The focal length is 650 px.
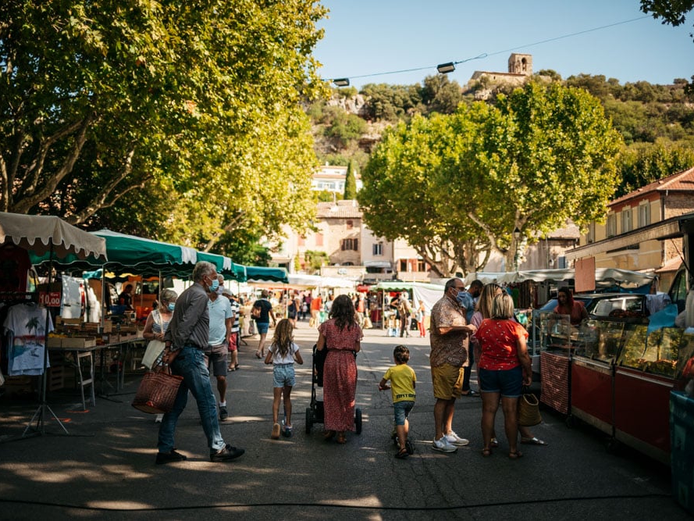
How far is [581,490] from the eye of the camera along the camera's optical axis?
17.8ft

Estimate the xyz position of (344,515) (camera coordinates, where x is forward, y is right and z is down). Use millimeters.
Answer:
(4774, -18, 1854)

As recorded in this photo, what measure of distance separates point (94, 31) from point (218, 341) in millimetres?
5341

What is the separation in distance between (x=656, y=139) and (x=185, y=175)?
7671 centimetres

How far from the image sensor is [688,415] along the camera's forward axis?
15.7 feet

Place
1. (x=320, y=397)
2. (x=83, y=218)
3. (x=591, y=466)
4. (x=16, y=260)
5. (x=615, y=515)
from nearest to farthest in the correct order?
(x=615, y=515) → (x=591, y=466) → (x=16, y=260) → (x=320, y=397) → (x=83, y=218)

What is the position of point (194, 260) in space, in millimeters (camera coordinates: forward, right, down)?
(13797, -3219, -1)

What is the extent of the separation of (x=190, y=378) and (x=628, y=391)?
419cm

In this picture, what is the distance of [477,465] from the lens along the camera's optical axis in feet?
20.7

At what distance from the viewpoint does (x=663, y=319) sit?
746 cm

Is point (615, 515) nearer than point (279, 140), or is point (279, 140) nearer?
point (615, 515)

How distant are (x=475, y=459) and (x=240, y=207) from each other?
23.5 meters

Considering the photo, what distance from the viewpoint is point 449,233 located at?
4605 cm

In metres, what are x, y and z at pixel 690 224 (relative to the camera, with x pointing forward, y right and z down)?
(8.64, 4.49, -0.47)

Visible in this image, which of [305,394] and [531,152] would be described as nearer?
[305,394]

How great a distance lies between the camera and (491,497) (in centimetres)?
523

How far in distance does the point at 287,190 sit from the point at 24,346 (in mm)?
23342

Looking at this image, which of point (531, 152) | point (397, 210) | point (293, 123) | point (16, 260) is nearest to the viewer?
point (16, 260)

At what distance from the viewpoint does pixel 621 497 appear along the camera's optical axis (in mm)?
5252

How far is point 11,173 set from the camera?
1576cm

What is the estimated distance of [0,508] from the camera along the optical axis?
4.83 metres

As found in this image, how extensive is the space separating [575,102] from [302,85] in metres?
19.2
